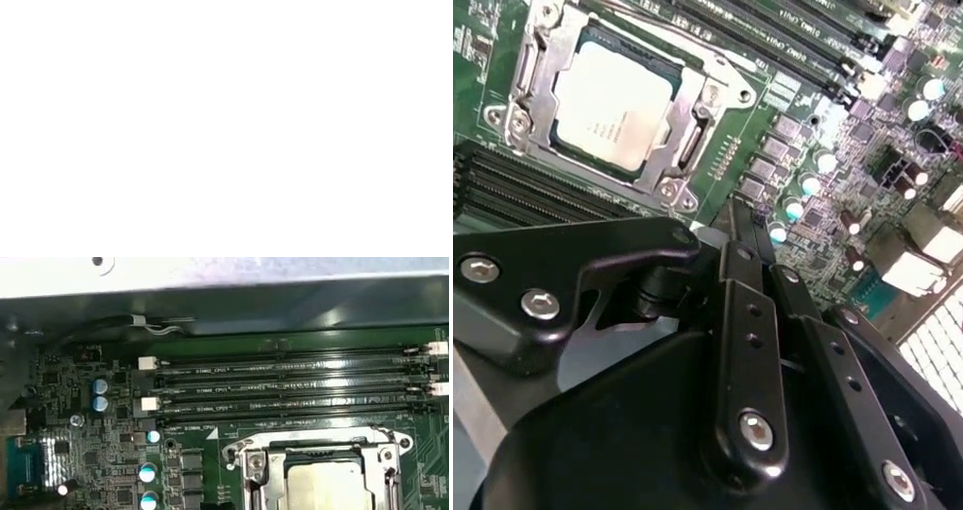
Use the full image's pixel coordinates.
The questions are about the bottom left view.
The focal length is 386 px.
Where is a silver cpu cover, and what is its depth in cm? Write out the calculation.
Pixel: (270, 500)
Endpoints: (242, 504), (401, 493)
Size in pixels = √((401 − 242)² + (504 − 493)²) = 159 px
Real size ≈ 8.3 cm
Distance = focal length × real size / size in pixels = 386 × 8.3 / 159 = 20.1 cm
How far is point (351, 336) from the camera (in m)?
0.21
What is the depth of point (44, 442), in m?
0.20
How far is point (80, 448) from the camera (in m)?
0.20
